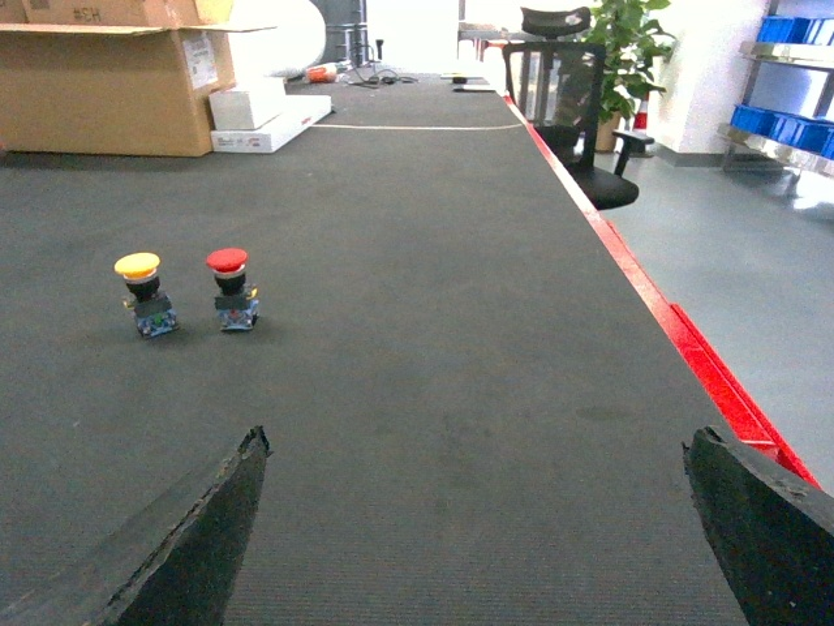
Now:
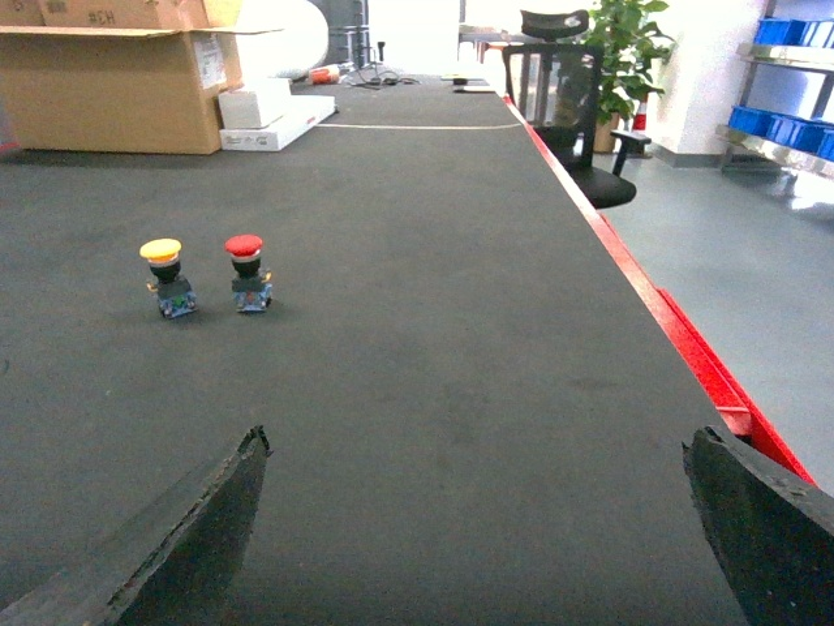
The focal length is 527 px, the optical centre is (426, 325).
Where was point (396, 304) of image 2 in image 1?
[392, 321]
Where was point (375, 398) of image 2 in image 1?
[368, 430]
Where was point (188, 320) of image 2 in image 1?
[167, 339]
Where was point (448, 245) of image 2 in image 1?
[448, 255]
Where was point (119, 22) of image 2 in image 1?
[105, 20]
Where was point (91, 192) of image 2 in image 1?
[75, 197]
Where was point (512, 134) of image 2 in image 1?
[513, 135]
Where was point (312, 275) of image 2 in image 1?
[302, 289]
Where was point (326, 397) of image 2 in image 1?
[314, 429]
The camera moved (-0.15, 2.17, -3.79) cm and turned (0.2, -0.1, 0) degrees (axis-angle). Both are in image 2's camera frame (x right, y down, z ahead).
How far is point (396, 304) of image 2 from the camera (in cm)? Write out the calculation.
Match in image 1: (392, 321)
Lens distortion: small
With the camera's turn undone = (392, 321) rotated by (-0.2, 0.1, 0) degrees = (393, 323)
Shift in y = 323 - 304 = 19 px
Pixels from centre = 323 - 325 = -2 px
Depth = (focal length · move down - pixels from centre · move ahead) / shift = (527 · 2.17 - (-2) · (-3.79)) / 19 = (1143.59 - 7.58) / 19 = 1136.01 / 19 = 59.8 cm
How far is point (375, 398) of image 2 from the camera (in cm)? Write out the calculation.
Match in image 1: (368, 430)
Lens distortion: small
With the camera's turn undone = (368, 430) rotated by (-0.2, 0.1, 0) degrees = (369, 432)
Shift in y = 432 - 398 = 34 px
Pixels from centre = 432 - 325 = 107 px
Depth = (focal length · move down - pixels from centre · move ahead) / shift = (527 · 2.17 - 107 · (-3.79)) / 34 = (1143.59 - (-405.53)) / 34 = 1549.12 / 34 = 45.6 cm
